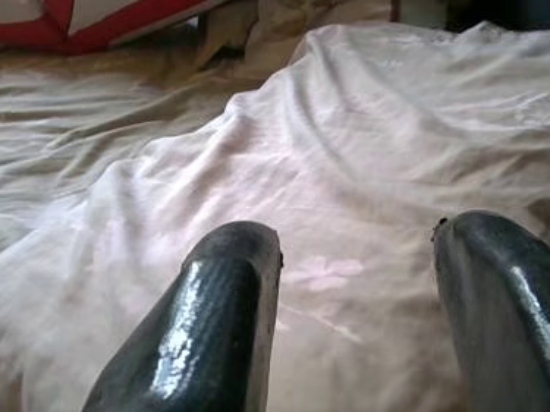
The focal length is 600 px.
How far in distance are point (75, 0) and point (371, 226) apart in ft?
2.368

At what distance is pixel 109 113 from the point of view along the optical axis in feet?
2.665

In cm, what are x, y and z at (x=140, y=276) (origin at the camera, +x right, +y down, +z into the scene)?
(-7.7, 4.2, 34.8)

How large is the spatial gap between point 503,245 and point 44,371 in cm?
29.4

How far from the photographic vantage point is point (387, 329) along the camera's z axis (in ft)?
0.877

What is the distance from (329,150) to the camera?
44.6 centimetres

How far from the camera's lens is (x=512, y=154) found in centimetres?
38.7

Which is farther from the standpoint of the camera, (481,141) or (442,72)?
(442,72)

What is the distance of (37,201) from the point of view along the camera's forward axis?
0.659 metres

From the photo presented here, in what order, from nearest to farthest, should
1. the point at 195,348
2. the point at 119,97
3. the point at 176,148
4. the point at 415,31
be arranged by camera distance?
the point at 195,348 → the point at 176,148 → the point at 415,31 → the point at 119,97

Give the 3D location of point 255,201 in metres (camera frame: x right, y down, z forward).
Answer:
(-0.012, -0.002, 0.408)

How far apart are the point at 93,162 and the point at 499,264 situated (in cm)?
69.4

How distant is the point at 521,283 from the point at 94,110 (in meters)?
0.812

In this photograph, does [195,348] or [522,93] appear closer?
[195,348]

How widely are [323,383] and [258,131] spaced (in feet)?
0.967

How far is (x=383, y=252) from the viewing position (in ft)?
1.044

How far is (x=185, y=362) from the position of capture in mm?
61

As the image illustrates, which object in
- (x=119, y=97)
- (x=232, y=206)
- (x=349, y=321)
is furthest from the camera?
(x=119, y=97)

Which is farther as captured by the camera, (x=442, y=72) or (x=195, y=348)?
(x=442, y=72)

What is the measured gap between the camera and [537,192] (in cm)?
35.5

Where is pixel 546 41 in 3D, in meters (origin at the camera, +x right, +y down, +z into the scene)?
(0.258, -0.156, 0.546)

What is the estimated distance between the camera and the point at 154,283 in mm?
338

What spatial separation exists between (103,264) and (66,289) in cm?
2.5
